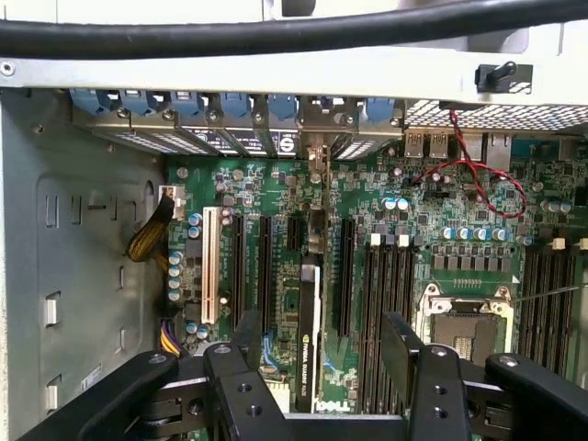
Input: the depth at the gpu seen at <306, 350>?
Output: Roughly 21.0 cm.
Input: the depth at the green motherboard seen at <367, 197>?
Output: Roughly 27.5 cm.
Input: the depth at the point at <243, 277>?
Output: Roughly 27.4 cm.
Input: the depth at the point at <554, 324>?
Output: Roughly 28.1 cm.
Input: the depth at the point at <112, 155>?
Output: Roughly 20.2 cm.
